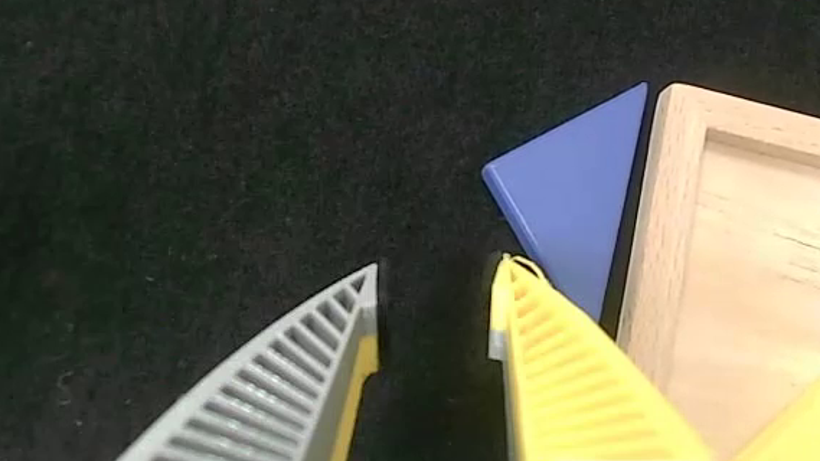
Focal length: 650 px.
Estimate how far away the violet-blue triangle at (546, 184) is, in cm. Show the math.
Physical size ≈ 3.4 cm
Edge pixels: (481, 171), (624, 201)
Size in pixels = √((624 − 481)² + (201 − 171)²) = 146 px
Distance from the camera = focal length × physical size / size in pixels = 650 × 3.4 / 146 = 15.1 cm
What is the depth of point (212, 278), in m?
0.15
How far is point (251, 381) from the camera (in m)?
0.10
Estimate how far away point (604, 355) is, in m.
0.10
